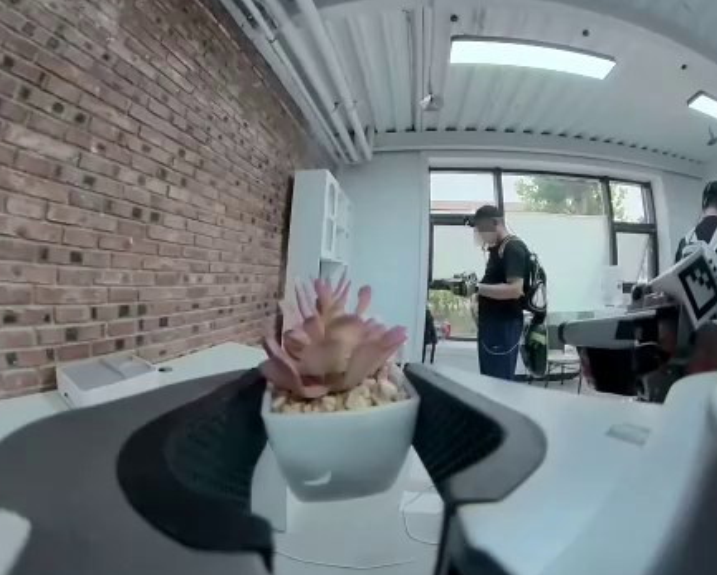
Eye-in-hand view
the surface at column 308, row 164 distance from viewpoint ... 2.068m
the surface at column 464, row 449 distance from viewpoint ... 0.076m
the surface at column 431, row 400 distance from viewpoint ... 0.100m
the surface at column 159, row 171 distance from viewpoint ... 0.708m
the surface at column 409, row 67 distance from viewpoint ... 1.637m
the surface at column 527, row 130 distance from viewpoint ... 2.383m
